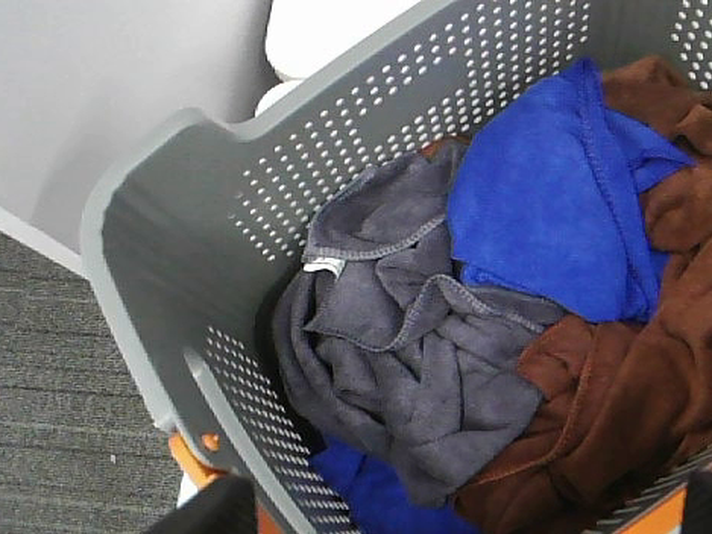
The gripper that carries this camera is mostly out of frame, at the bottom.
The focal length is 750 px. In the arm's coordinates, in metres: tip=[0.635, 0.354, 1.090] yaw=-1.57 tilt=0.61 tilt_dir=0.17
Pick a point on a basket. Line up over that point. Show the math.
Basket: pixel (193, 223)
Where the gripper would land: (514, 517)
Gap right in the image: about -0.162 m
Gap up in the image: about 0.145 m
Image right, in the arm's axes = (cos(yaw), sin(yaw)) = (cos(-1.57), sin(-1.57)) = (0.001, -1.000)
Image up, in the arm's axes = (-sin(yaw), cos(yaw)) = (1.000, 0.001)
Move = gap right * image right + gap up * image up = -0.162 * (0.001, -1.000) + 0.145 * (1.000, 0.001) = (0.145, 0.162) m
New position = tip + move = (0.635, 0.354) + (0.145, 0.162) = (0.780, 0.516) m
Distance to move = sqrt(0.145^2 + 0.162^2) = 0.217 m
Lined up already (within 0.02 m)? 0.217 >= 0.02, so no
